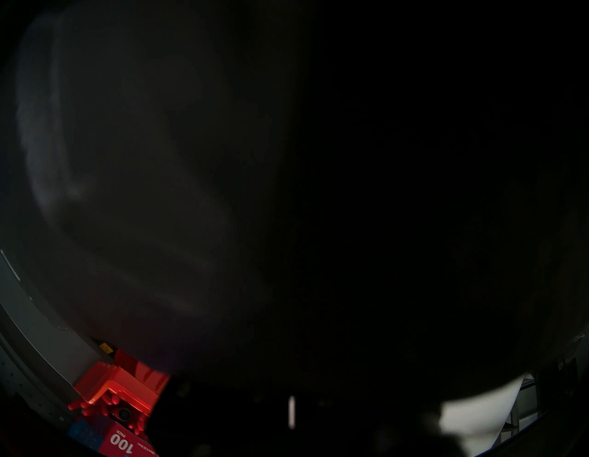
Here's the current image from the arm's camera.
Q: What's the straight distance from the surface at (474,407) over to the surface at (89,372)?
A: 58.7 cm
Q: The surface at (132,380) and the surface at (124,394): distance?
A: 2.6 cm
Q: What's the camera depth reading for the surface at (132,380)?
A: 26.8 cm
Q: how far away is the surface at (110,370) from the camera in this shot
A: 26.9 cm
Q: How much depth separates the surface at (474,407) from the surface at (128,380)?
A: 5.0 cm
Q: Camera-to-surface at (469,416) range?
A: 22.7 cm
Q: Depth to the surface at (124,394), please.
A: 24.3 cm
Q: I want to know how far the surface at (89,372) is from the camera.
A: 29.4 cm
